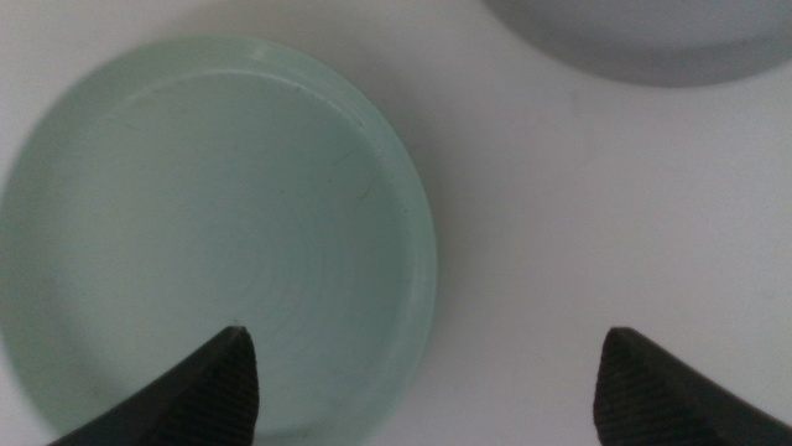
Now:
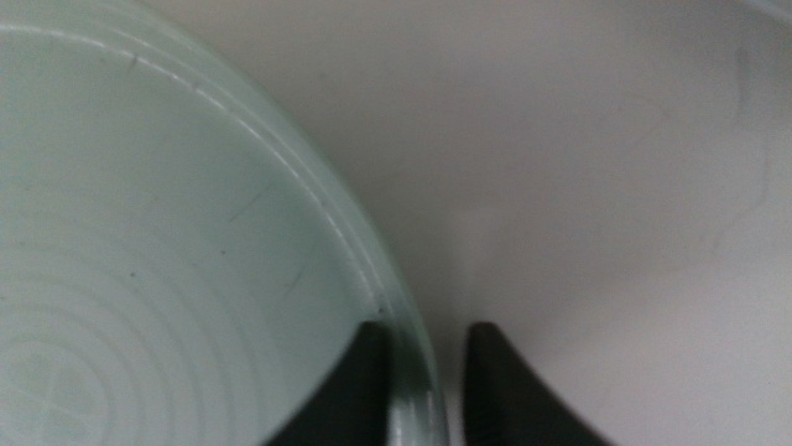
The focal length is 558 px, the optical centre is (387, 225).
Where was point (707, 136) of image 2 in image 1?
[556, 144]
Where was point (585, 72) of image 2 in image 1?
[499, 113]
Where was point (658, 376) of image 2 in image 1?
[540, 264]
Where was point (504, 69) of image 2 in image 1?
[461, 111]
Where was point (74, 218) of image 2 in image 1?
[245, 178]
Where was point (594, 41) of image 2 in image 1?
[503, 99]
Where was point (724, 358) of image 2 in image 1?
[572, 255]
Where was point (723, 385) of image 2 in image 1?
[573, 269]
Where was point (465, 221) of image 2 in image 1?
[443, 183]
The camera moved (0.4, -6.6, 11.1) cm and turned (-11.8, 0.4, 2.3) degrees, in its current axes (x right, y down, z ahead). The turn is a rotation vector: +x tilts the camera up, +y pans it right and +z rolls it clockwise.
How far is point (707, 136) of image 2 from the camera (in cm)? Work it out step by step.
In image 1: (556, 144)
Lens distortion: small
With the camera's turn undone = (556, 144) rotated by (11.8, -0.4, -2.3) degrees = (555, 14)
Parallax in x = 555 - 707 = -152 px
Pixels from centre = 555 - 387 = 168 px
Depth = (focal length * move right - pixels from centre * move ahead) / parallax = (558 * 0.4 - 168 * 11.1) / (-152) = (223.2 - 1864.8) / (-152) = -1641.6 / (-152) = 10.8 cm
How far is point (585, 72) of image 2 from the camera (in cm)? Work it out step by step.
In image 1: (499, 113)
Lens distortion: small
With the camera's turn undone = (499, 113) rotated by (11.8, -0.4, -2.3) degrees = (495, -18)
Parallax in x = 495 - 585 = -90 px
Pixels from centre = 495 - 387 = 108 px
Depth = (focal length * move right - pixels from centre * move ahead) / parallax = (558 * 0.4 - 108 * 11.1) / (-90) = (223.2 - 1198.8) / (-90) = -975.6 / (-90) = 10.8 cm
